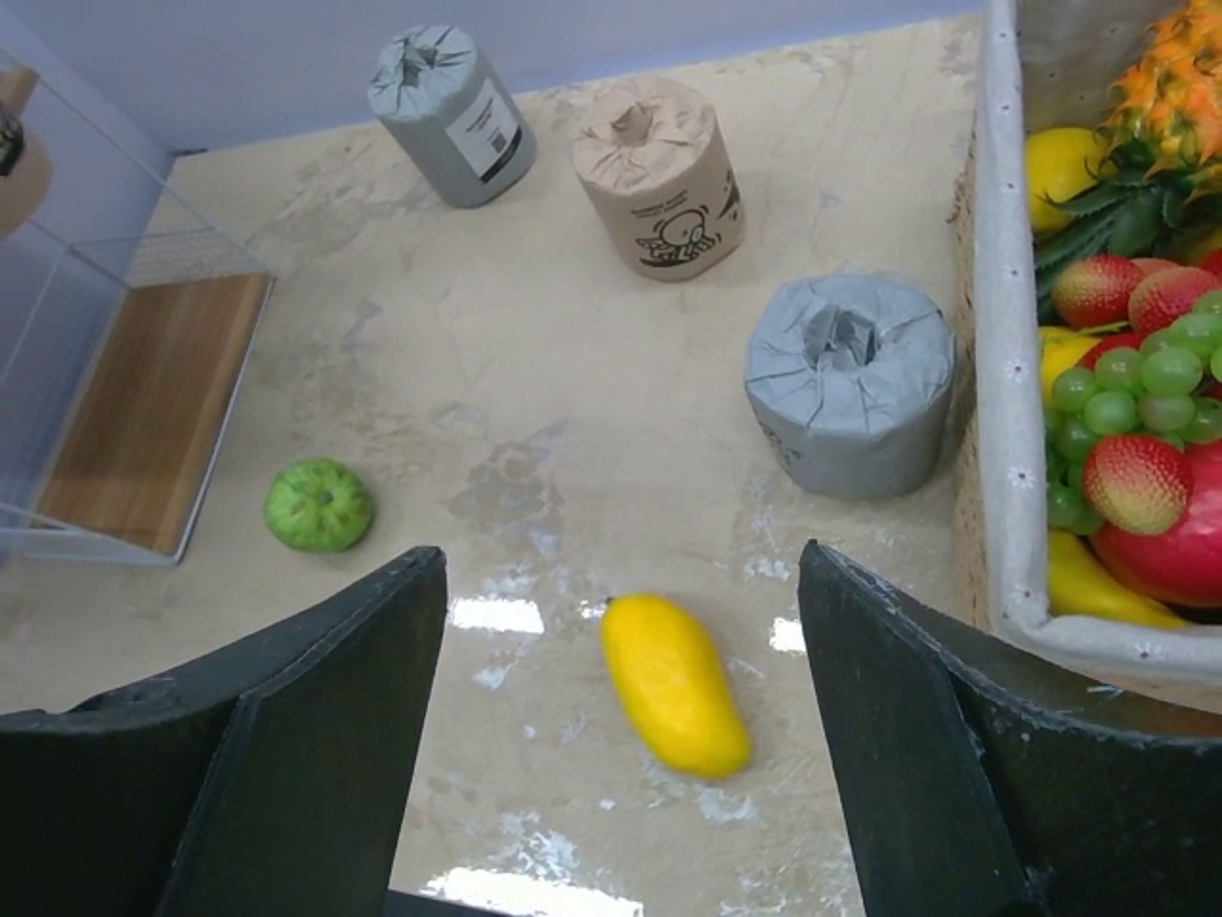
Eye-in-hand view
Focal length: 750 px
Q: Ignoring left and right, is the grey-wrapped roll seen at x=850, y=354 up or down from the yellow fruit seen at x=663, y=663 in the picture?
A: up
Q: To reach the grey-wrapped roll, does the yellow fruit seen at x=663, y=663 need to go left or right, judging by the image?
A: right
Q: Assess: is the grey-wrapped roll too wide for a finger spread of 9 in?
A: nope
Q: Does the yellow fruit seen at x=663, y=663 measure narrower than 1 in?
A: nope
